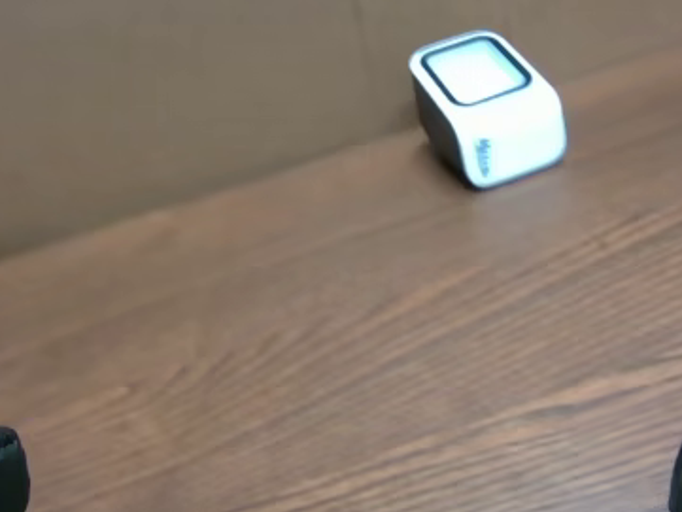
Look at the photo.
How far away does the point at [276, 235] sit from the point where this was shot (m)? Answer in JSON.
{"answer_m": 0.519}
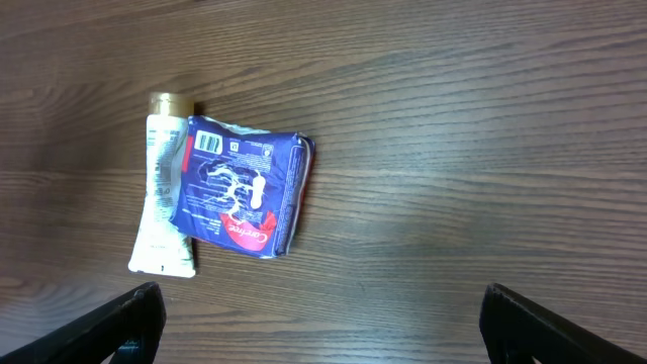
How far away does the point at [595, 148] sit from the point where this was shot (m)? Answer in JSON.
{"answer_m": 0.286}
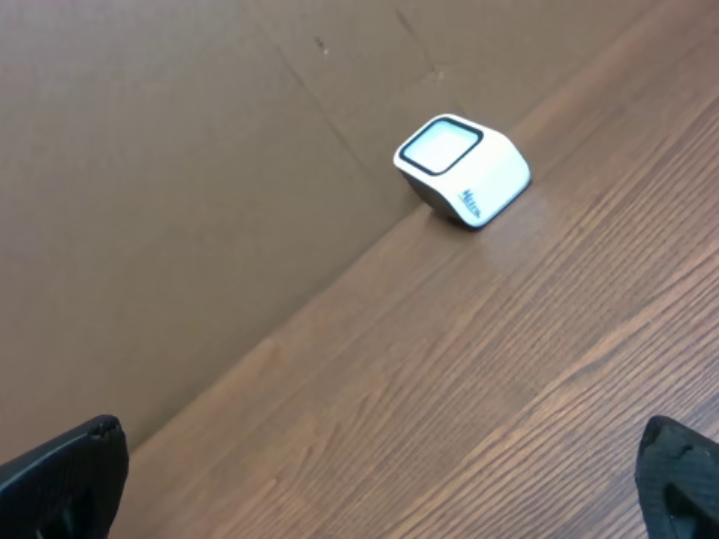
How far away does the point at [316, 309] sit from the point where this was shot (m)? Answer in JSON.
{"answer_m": 0.611}
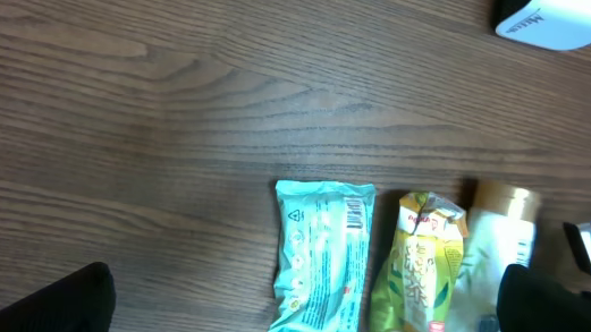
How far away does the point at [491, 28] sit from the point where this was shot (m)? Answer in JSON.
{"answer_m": 0.330}
